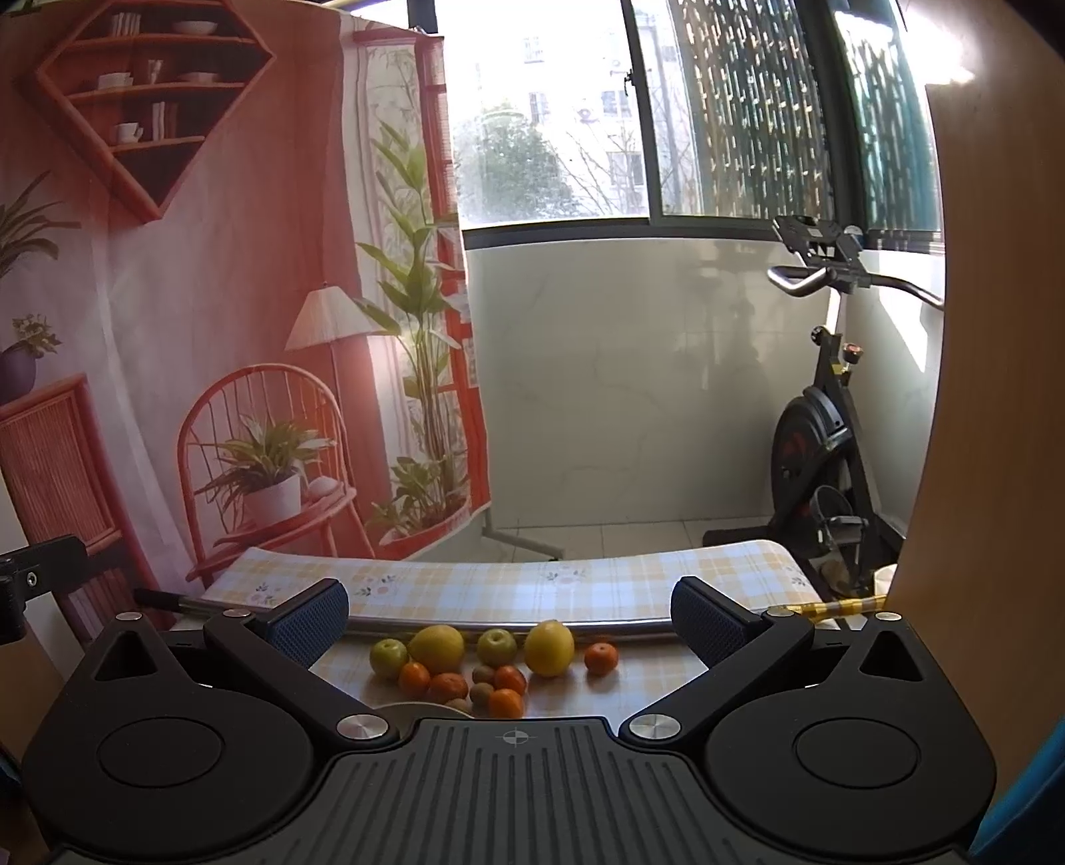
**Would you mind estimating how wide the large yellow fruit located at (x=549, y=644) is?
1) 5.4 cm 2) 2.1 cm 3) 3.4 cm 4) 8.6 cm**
1

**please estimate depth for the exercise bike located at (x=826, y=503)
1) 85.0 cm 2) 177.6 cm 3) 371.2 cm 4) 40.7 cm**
1

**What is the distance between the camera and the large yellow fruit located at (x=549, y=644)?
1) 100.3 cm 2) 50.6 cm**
2

